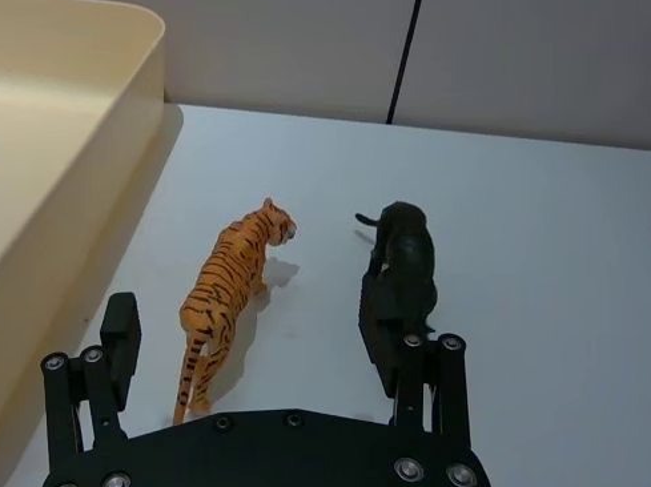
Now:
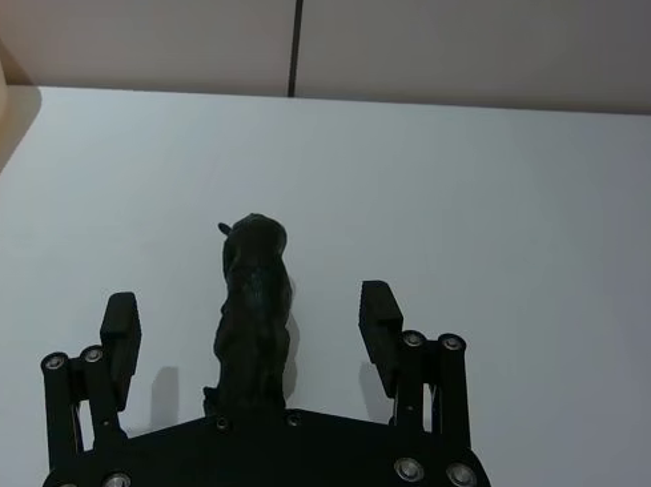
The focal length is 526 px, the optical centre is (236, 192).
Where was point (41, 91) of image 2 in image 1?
[181, 108]
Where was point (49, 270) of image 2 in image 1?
hidden
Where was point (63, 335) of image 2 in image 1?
hidden
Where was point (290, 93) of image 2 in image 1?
[389, 121]
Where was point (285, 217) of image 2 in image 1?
hidden
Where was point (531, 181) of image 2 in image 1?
[602, 202]
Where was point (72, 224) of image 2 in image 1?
[229, 212]
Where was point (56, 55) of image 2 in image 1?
[197, 80]
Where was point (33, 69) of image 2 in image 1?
[175, 89]
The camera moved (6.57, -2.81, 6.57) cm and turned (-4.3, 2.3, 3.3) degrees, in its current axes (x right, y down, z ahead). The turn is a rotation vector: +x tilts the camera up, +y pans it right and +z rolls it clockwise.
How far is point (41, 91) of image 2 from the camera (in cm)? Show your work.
Same point in image 1: (181, 108)
Lens distortion: small
With the camera's turn undone = (181, 108) rotated by (4.3, -2.3, -3.3) degrees = (153, 70)
Disparity in x = 153 − 41 = 112 px
Pixels from centre = 153 − 236 = -83 px
Depth = (focal length × move right − pixels from centre × move ahead) / disparity = (526 × 6.57 − (-83) × 6.57) / 112 = (3455.82 − (-545.31)) / 112 = 4001.13 / 112 = 35.7 cm
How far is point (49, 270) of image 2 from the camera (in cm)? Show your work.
Same point in image 1: hidden, so can't triangulate
Estimated depth ≈ 24.5 cm
